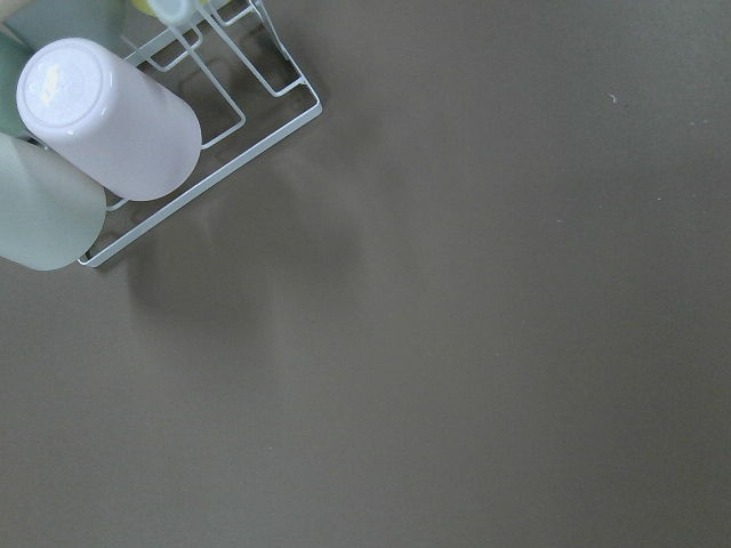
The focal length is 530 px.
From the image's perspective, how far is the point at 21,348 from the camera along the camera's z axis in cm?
42.2

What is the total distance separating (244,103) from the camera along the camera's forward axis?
432 millimetres

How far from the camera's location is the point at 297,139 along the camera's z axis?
0.425 meters

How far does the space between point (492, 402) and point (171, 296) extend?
0.844 ft

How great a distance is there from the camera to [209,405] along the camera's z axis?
1.319 ft

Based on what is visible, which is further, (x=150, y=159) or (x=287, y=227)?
(x=287, y=227)

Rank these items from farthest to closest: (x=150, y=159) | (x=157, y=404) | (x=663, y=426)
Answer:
(x=157, y=404)
(x=663, y=426)
(x=150, y=159)

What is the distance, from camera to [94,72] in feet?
0.868

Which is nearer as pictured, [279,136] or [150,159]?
[150,159]

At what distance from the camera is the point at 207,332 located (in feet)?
1.345

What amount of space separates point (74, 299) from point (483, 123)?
0.351 meters

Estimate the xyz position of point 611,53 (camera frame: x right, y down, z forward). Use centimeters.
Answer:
(19.0, -17.4, 41.1)

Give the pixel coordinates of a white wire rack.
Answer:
[203,186]

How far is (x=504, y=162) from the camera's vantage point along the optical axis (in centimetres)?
40.7

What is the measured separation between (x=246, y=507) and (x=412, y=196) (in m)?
0.263

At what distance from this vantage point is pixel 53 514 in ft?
1.319

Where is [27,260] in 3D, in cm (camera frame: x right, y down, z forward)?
(-20.2, -1.0, 31.7)

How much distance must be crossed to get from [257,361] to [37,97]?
223 mm

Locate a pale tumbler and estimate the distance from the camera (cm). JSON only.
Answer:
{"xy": [110, 119], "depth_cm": 26.9}
